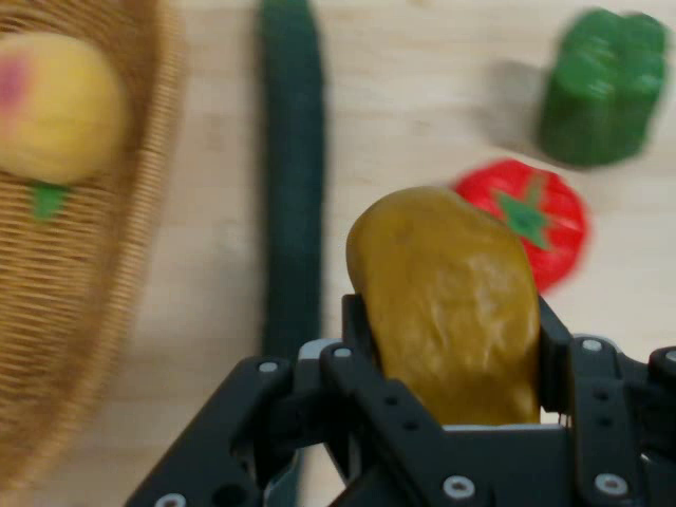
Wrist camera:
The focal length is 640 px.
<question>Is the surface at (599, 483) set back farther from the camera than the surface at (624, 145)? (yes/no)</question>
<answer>No.</answer>
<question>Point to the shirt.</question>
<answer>Shirt not visible.</answer>
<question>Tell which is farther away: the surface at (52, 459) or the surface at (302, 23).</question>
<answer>surface at (302, 23)</answer>
